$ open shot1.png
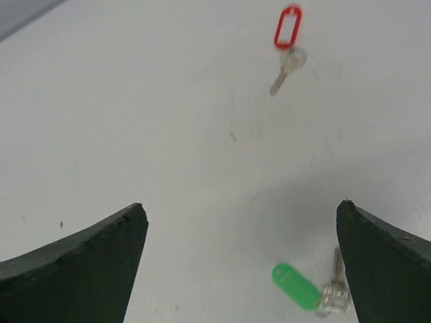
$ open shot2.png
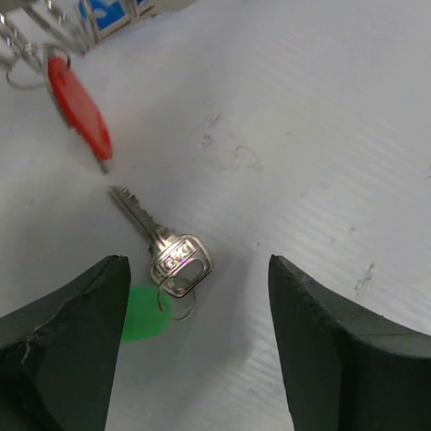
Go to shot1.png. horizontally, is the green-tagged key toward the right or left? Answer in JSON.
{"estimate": "right"}
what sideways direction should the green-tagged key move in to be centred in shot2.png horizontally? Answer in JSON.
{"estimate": "right"}
